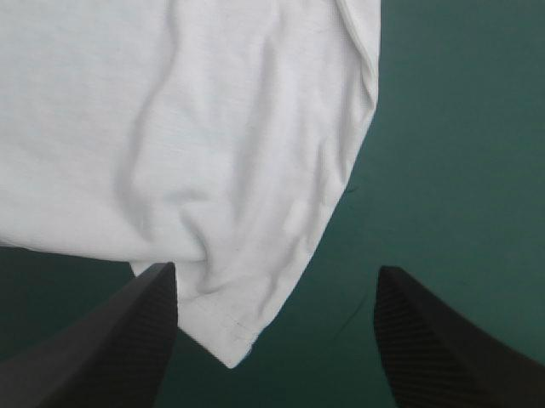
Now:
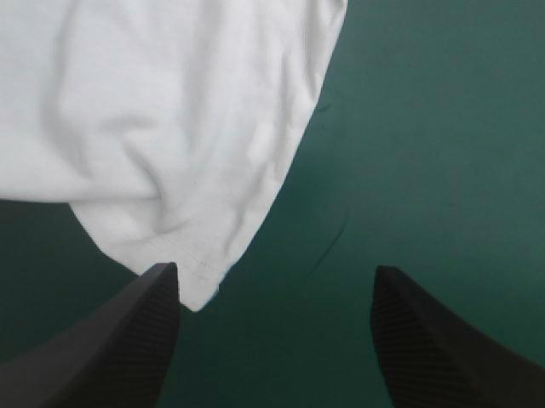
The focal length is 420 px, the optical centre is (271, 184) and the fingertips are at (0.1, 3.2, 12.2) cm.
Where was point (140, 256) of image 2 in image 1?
[185, 313]
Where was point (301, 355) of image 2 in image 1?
out of view
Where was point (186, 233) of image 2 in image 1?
[226, 294]
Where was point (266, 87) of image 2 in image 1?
[303, 170]
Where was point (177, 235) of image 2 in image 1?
[218, 296]
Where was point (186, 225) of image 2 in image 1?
[226, 287]
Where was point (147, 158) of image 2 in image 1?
[199, 226]
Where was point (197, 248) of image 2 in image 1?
[235, 309]
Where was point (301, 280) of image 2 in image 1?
[324, 345]
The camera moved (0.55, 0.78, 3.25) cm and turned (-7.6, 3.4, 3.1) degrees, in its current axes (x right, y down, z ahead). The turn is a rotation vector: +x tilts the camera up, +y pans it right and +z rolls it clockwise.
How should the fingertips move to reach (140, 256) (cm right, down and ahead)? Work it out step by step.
In image 1: (185, 313)
Lens distortion: small
Without the rotation = (185, 313) rotated by (7.6, -3.4, -3.1) degrees = (167, 260)
Disparity in x = 167 - 140 = 27 px
Pixels from centre = 167 - 271 = -104 px
Depth = (focal length · move right - pixels from centre · move ahead) / disparity = (420 · 0.55 - (-104) · 3.25) / 27 = (231 - (-338)) / 27 = 569 / 27 = 21.1 cm
Right of the camera = (x - centre x) · depth / focal length = (140 - 271) · 21.1 / 420 = -6.6 cm
Down from the camera = (y - centre y) · depth / focal length = (256 - 184) · 21.1 / 420 = 3.6 cm
From the fingertips = (right, down, depth) - fingertips = (-6.6, 3.6, 21.1) - (0.1, 3.2, 12.2) = (-6.7, 0.4, 8.9) cm
If I closed now, would that point be between the fingertips? no
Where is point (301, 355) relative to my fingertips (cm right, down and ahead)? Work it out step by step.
In image 1: out of view, so can't triangulate
Depth ≈ 24.1 cm
Right of the camera = (x - centre x) · depth / focal length = (301 - 271) · 24.1 / 420 = 1.7 cm
Down from the camera = (y - centre y) · depth / focal length = (355 - 184) · 24.1 / 420 = 9.8 cm
From the fingertips = (right, down, depth) - fingertips = (1.7, 9.8, 24.1) - (0.1, 3.2, 12.2) = (1.6, 6.6, 11.9) cm
If I closed now, would that point be between the fingertips? no
